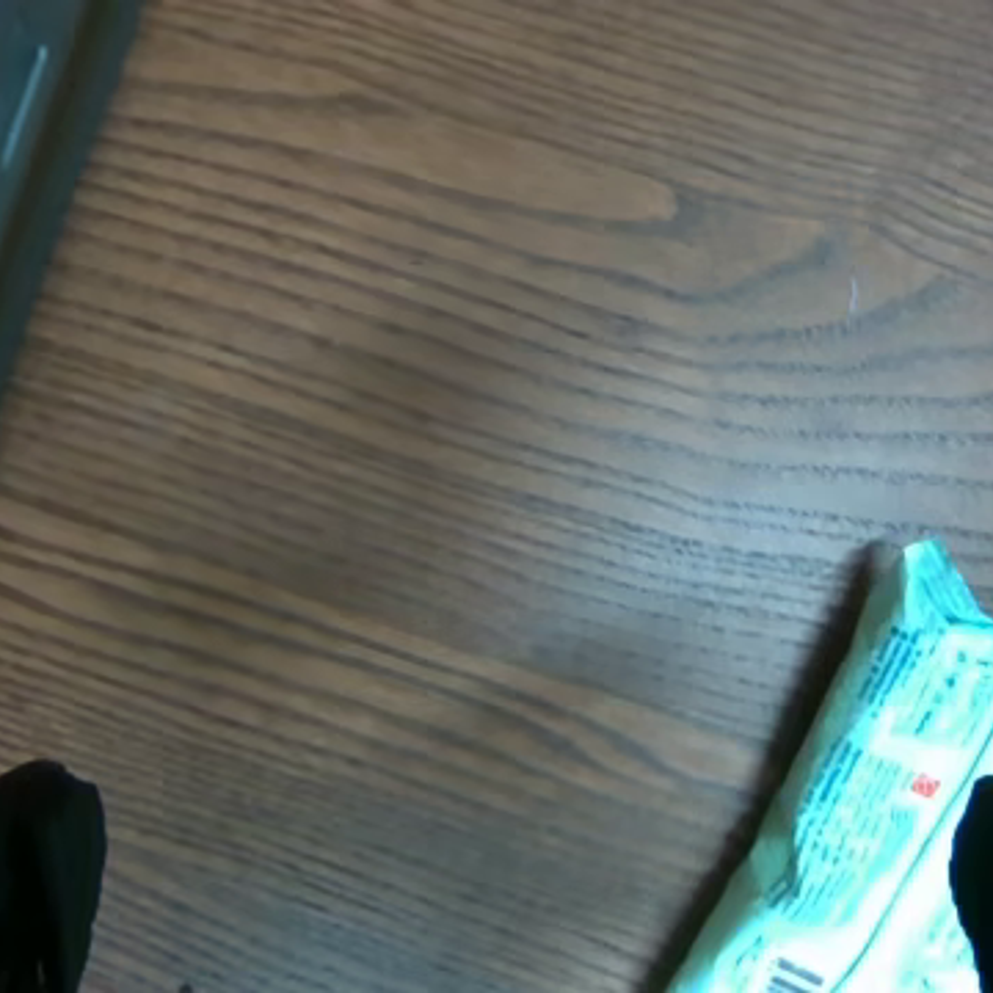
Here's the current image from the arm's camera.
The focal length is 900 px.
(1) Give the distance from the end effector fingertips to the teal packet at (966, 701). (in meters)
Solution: 0.126 m away.
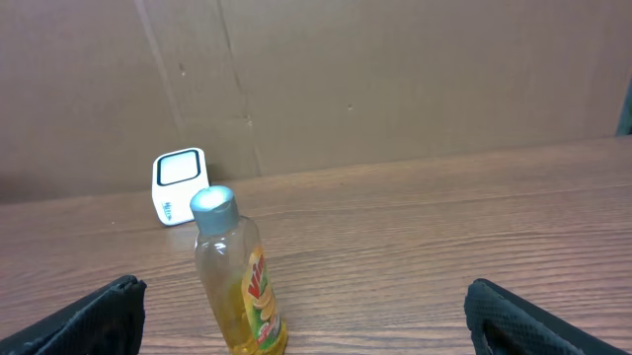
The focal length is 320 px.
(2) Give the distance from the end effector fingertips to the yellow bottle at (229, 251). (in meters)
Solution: 0.147 m away.
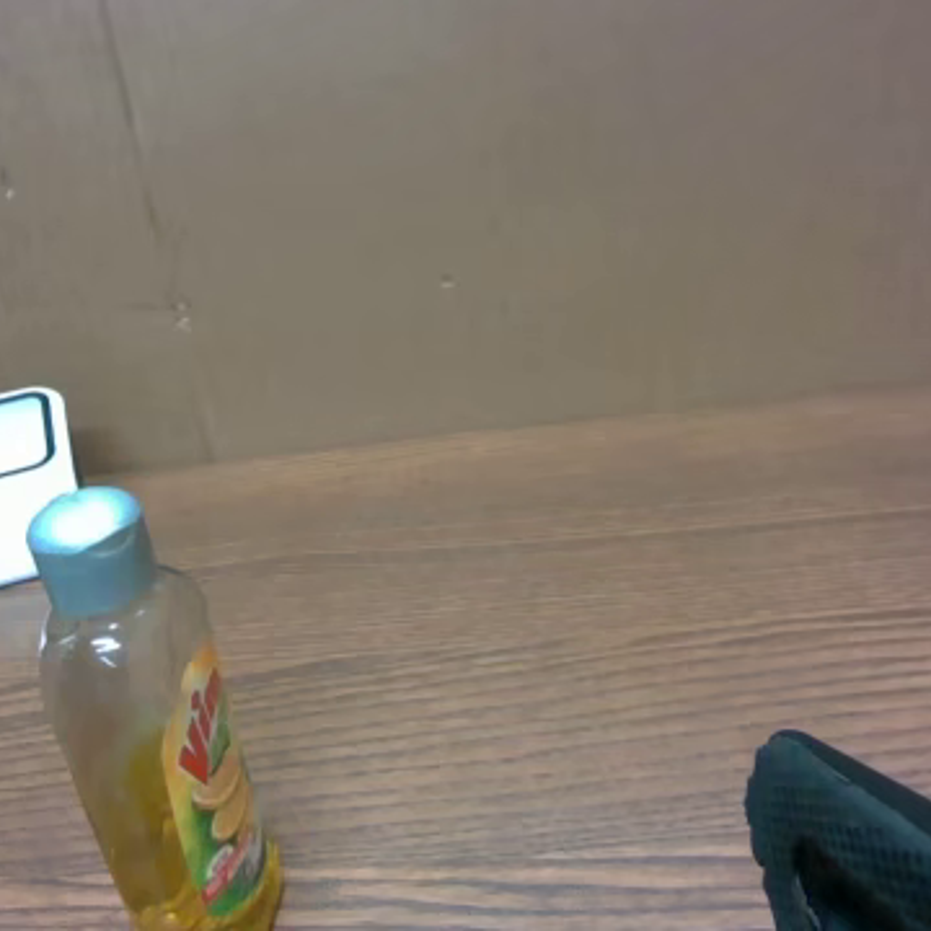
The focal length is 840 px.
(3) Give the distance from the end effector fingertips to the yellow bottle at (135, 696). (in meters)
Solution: 0.151 m away.
